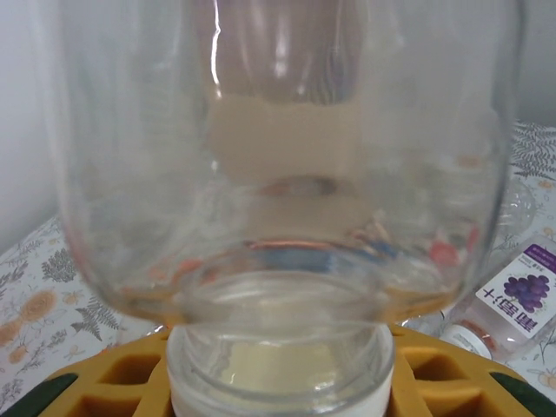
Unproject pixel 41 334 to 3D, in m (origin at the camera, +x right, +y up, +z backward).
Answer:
(-0.270, -0.146, -0.393)

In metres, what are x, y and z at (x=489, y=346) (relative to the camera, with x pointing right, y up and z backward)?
(0.183, -0.117, -0.287)

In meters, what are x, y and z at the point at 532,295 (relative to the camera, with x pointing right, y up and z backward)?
(0.234, -0.079, -0.307)

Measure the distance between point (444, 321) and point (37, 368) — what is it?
42.5 centimetres

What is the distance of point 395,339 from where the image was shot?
0.250 ft

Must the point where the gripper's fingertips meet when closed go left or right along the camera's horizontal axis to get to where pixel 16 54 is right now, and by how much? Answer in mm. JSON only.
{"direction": "left", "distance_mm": 346}

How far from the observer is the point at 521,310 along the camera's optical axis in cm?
29.9

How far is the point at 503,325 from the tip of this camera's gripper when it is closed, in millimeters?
289

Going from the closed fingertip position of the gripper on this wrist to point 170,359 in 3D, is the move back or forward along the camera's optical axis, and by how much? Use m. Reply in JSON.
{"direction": "back", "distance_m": 0.024}

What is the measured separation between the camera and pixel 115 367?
0.222 ft

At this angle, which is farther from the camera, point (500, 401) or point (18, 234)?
point (18, 234)

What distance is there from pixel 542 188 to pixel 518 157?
6.2 cm

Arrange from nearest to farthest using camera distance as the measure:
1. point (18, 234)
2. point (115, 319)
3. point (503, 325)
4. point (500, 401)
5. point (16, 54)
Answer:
1. point (500, 401)
2. point (503, 325)
3. point (115, 319)
4. point (16, 54)
5. point (18, 234)

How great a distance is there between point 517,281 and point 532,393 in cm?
32.3

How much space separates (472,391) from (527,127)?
0.59m

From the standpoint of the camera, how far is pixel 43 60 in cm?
46.5

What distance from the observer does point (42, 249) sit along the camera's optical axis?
479 millimetres

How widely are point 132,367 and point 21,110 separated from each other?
550mm

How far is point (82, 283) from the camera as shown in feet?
1.41

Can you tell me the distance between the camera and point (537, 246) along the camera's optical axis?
336mm

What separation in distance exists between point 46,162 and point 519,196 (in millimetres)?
677

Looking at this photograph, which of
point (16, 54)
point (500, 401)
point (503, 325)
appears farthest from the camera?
point (16, 54)

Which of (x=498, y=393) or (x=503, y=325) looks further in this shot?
(x=503, y=325)

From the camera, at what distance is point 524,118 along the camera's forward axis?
64.7 centimetres

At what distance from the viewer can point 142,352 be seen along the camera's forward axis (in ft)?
0.24

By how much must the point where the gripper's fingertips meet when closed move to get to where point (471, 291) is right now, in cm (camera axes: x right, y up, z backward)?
(18.4, -4.3, -22.6)

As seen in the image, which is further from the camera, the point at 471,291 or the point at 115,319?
the point at 115,319
